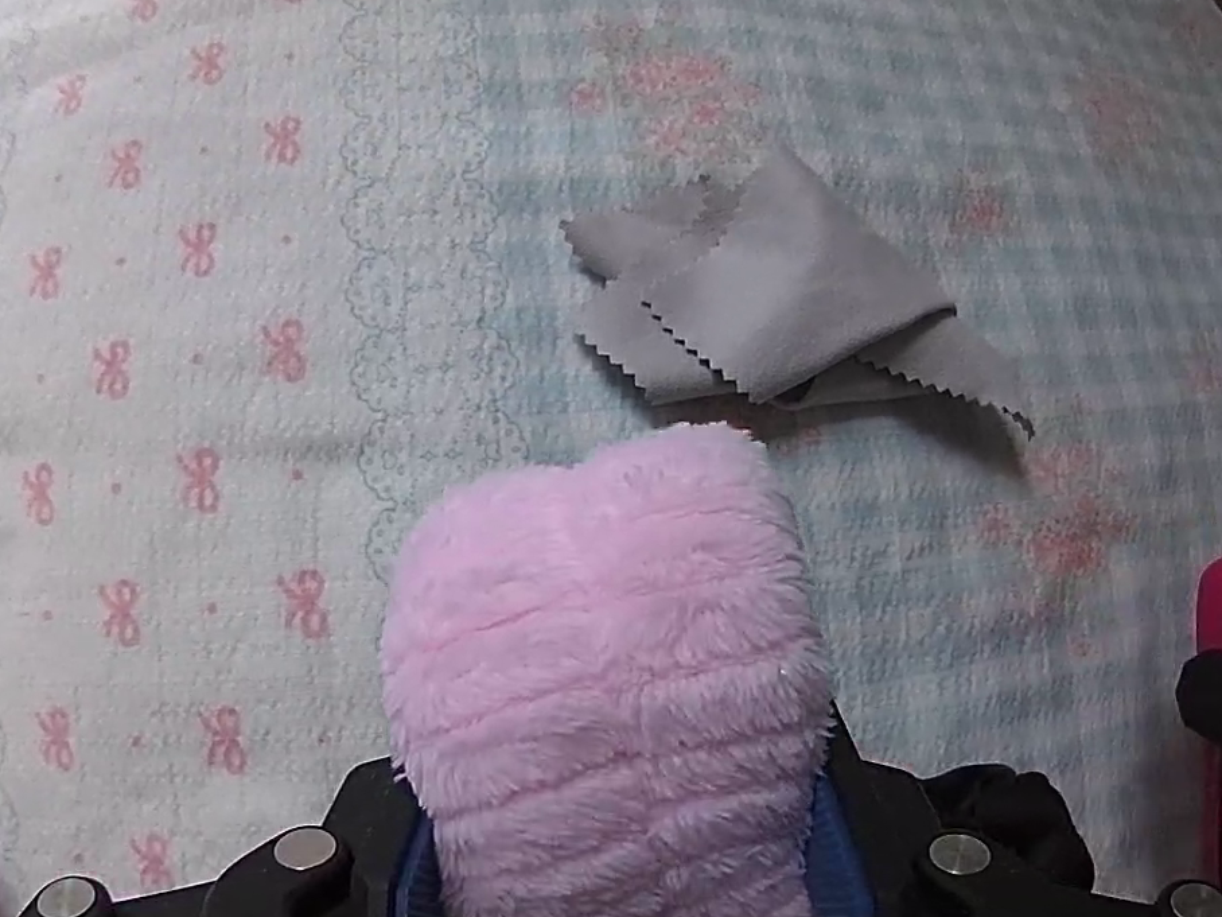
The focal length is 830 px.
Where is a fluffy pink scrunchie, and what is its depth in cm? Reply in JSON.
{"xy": [602, 649], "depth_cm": 8.5}
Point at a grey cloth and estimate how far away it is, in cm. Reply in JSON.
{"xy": [758, 291], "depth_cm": 19.1}
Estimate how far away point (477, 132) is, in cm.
20.6
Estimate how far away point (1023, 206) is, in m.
0.23
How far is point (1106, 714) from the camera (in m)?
0.20
